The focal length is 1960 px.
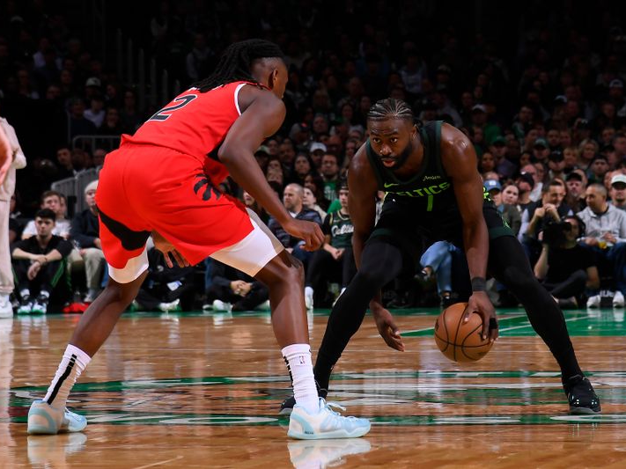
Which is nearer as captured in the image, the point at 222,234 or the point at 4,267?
the point at 222,234

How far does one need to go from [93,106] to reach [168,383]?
18.9m

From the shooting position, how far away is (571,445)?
21.1 ft

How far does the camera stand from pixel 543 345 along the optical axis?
42.1 feet

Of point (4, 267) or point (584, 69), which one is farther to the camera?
point (584, 69)

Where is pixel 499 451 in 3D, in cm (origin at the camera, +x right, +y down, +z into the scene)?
(59, 69, 621)

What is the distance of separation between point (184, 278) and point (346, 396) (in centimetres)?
1288

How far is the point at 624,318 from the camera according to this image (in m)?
17.2

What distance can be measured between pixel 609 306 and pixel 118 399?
12.0 meters

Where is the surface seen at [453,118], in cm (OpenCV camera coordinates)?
(194, -160, 2698)

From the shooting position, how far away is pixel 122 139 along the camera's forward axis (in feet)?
25.0

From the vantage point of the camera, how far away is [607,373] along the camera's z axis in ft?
33.0

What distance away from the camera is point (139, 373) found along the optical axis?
10513 mm

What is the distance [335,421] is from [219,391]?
2311 millimetres

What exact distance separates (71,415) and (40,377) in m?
2.98

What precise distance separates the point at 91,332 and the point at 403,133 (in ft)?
5.06

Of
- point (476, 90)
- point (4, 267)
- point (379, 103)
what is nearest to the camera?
point (379, 103)

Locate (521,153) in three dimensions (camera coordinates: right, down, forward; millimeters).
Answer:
(2543, -987, 23869)

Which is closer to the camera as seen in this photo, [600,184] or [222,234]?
[222,234]

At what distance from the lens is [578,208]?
2114cm

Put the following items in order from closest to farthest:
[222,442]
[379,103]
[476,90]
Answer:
[222,442], [379,103], [476,90]

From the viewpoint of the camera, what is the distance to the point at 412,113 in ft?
27.2

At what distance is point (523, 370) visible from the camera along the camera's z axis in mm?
10361
